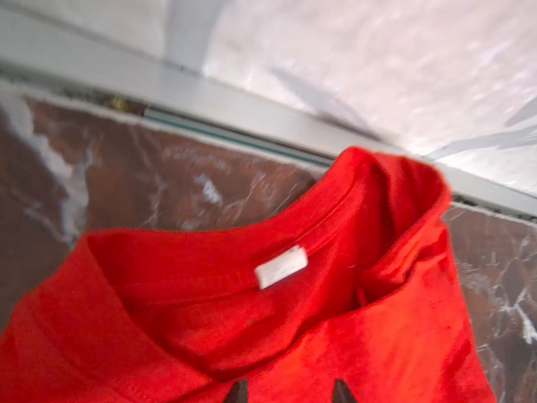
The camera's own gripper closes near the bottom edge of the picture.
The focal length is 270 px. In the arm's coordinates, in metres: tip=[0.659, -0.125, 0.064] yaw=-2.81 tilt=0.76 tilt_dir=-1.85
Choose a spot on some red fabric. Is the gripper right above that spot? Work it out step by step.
Red fabric: at (90, 398)
Where the gripper would land: (253, 372)
Offset right in the picture ≈ -0.059 m
Offset up in the picture ≈ 0.001 m
Picture right, in the arm's axes = (cos(yaw), sin(yaw)) = (cos(-2.81), sin(-2.81)) = (-0.946, -0.326)
Picture up, in the arm's axes = (-sin(yaw), cos(yaw)) = (0.326, -0.946)
Move = offset right × picture right + offset up × picture up = -0.059 × (-0.946, -0.326) + 0.001 × (0.326, -0.946) = (0.056, 0.018) m
Goal = tip + move = (0.659, -0.125) + (0.056, 0.018) = (0.715, -0.107) m
Distance to move = √(0.056² + 0.018²) = 0.059 m
Lined up (within 0.02 m)? 0.059 ≥ 0.02, so no
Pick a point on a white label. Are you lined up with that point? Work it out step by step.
White label: at (279, 268)
Where the gripper would land: (253, 372)
Offset right in the picture ≈ 0.013 m
Offset up in the picture ≈ 0.043 m
Picture right, in the arm's axes = (cos(yaw), sin(yaw)) = (cos(-2.81), sin(-2.81)) = (-0.946, -0.326)
Picture up, in the arm's axes = (-sin(yaw), cos(yaw)) = (0.326, -0.946)
Move = offset right × picture right + offset up × picture up = 0.013 × (-0.946, -0.326) + 0.043 × (0.326, -0.946) = (0.002, -0.045) m
Goal = tip + move = (0.659, -0.125) + (0.002, -0.045) = (0.661, -0.170) m
Distance to move = √(0.002² + (-0.045)²) = 0.045 m
Lined up (within 0.02 m)? 0.045 ≥ 0.02, so no
